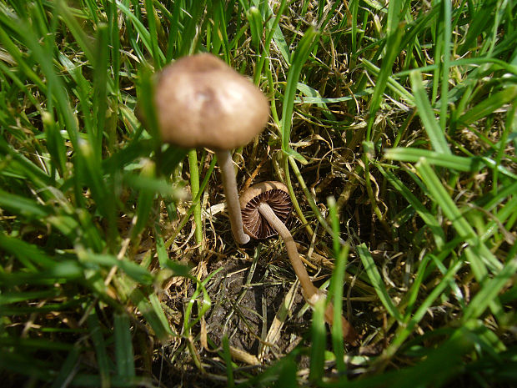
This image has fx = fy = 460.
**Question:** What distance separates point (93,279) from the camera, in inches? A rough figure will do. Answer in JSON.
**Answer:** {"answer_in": 4}

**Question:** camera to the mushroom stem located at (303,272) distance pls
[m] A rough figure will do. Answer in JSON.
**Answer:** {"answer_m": 0.12}

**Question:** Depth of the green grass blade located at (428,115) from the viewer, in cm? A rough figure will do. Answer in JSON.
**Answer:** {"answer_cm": 10}

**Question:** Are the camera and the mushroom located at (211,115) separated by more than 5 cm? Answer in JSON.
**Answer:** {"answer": true}

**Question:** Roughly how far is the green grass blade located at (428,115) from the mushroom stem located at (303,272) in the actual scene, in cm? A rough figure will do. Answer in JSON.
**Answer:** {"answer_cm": 5}

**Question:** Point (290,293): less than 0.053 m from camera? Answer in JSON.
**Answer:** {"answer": false}

